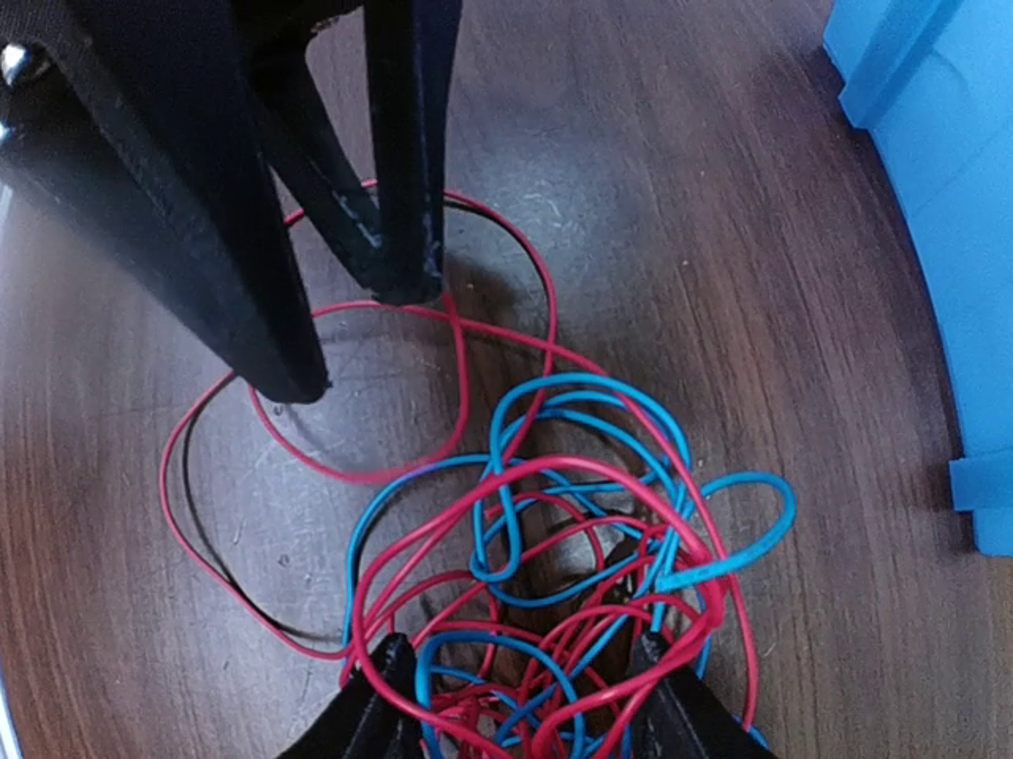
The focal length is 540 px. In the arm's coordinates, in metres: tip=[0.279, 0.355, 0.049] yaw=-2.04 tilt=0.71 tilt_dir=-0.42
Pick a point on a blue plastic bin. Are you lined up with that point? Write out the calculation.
Blue plastic bin: at (926, 64)
Where the gripper would land if lowered straight down: (526, 644)
Error right in the picture ≈ 0.131 m
Error up in the picture ≈ 0.151 m
Picture right, in the arm's axes = (cos(yaw), sin(yaw)) = (cos(-2.04), sin(-2.04)) = (-0.452, -0.892)
Picture up, in the arm's axes = (-sin(yaw), cos(yaw)) = (0.892, -0.452)
Move = error right × picture right + error up × picture up = 0.131 × (-0.452, -0.892) + 0.151 × (0.892, -0.452) = (0.075, -0.185) m
Goal = tip + move = (0.279, 0.355) + (0.075, -0.185) = (0.354, 0.170) m
Distance to move = √(0.075² + (-0.185)²) = 0.200 m
Lined up (within 0.02 m)? 0.200 ≥ 0.02, so no
